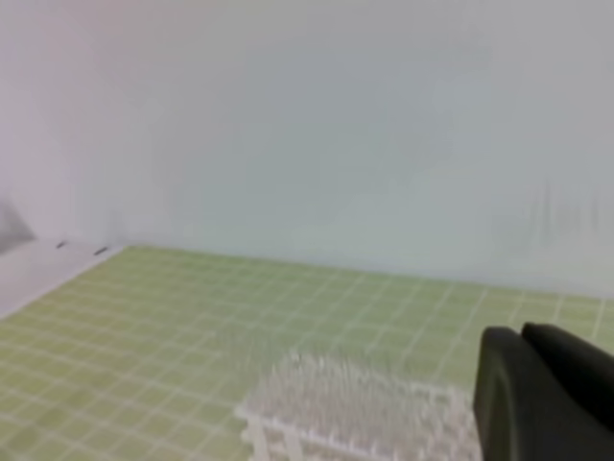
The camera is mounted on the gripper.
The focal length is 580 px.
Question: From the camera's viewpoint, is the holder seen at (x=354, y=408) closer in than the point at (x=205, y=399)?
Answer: Yep.

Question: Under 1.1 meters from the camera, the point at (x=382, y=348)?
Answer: Yep.

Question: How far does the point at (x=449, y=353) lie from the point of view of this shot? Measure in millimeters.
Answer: Roughly 680 millimeters.

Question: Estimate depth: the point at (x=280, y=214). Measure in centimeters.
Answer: 95.7 centimeters.

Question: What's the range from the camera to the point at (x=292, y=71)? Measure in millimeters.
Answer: 821 millimeters.

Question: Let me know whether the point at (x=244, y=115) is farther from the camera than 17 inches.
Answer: Yep.

